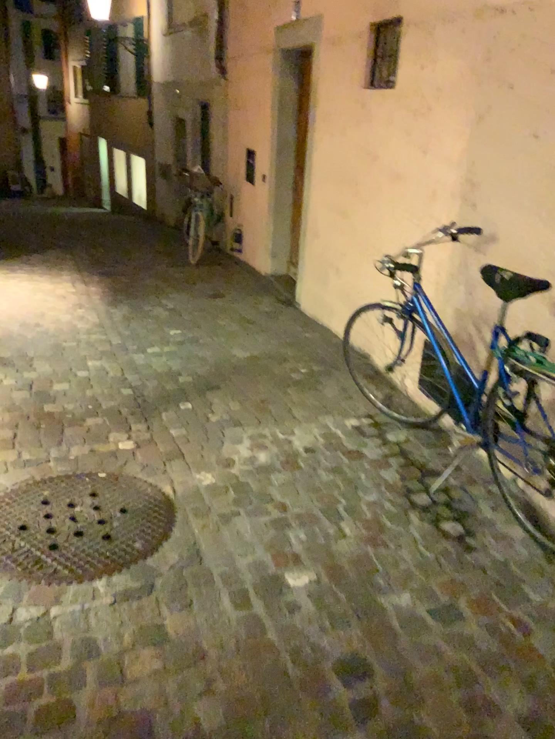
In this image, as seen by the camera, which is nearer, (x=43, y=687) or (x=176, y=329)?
(x=43, y=687)

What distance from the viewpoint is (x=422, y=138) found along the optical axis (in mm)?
3256

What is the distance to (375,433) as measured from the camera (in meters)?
3.05

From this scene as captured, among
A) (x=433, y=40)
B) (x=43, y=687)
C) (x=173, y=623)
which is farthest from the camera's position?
(x=433, y=40)

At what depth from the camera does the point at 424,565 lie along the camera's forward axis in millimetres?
2066

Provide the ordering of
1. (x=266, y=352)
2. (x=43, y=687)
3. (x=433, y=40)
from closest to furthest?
(x=43, y=687), (x=433, y=40), (x=266, y=352)

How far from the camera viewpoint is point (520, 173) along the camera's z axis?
2.46 meters

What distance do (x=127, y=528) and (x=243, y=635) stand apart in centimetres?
68

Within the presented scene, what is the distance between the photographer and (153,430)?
3.00 metres

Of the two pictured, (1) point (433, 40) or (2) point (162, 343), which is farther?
(2) point (162, 343)

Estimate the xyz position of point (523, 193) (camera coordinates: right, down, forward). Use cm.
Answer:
(98, -67, 245)

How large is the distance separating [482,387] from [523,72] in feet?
4.11

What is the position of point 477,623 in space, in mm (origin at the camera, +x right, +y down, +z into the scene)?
(595, 778, 1826)

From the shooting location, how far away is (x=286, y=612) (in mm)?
1821

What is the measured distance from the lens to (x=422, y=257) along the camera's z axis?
2.86 metres

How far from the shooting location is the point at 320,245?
4750mm

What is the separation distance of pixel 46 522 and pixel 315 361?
2179 millimetres

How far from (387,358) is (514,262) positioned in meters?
1.06

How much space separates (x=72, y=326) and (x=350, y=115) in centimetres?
248

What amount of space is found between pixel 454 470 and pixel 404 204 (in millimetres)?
1594

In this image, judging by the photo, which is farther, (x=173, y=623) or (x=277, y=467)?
(x=277, y=467)

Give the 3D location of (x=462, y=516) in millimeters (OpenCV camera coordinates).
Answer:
(710, 594, 2350)

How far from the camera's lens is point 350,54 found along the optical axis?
163 inches
